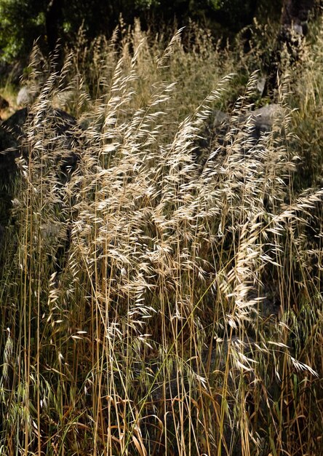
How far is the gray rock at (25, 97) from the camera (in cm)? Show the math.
Edges: (25, 85), (25, 105)
Actual size ≈ 34.0 cm
Size in pixels = 105 - 85 = 20 px
Focal length ≈ 540 px
Depth = focal length * actual size / size in pixels = 540 * 34.0 / 20 = 918.0 cm
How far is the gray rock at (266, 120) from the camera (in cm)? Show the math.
Edges: (254, 124), (281, 111)
Actual size ≈ 27.3 cm
Size in pixels = sqrt((281 - 254)^2 + (124 - 111)^2) = 30 px
Depth = focal length * actual size / size in pixels = 540 * 27.3 / 30 = 491.4 cm
